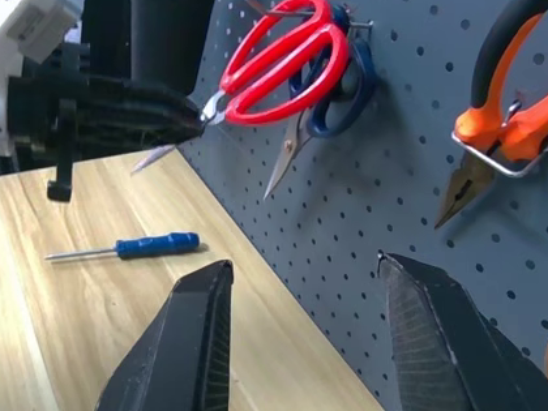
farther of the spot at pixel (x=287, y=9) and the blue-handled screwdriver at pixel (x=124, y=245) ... the blue-handled screwdriver at pixel (x=124, y=245)
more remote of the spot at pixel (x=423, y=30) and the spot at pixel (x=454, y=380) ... the spot at pixel (x=423, y=30)
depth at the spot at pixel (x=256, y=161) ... 52.0 centimetres
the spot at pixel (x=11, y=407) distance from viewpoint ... 38.5 centimetres
